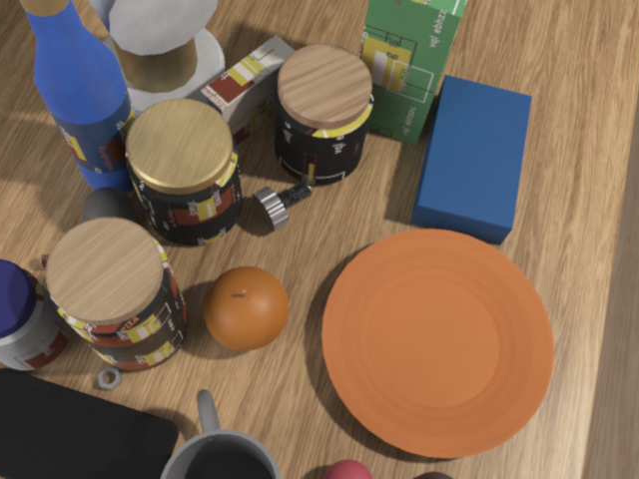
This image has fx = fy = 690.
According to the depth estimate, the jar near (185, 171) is twenty inches from the camera.
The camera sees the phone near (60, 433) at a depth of twenty-one inches.
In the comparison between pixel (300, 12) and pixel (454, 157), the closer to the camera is pixel (454, 157).
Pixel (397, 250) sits twenty-four inches from the camera.
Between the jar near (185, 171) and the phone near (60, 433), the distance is nine inches.
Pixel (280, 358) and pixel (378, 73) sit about ten inches from each other.
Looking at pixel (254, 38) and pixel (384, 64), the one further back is pixel (254, 38).
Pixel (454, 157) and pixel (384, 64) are four inches apart.
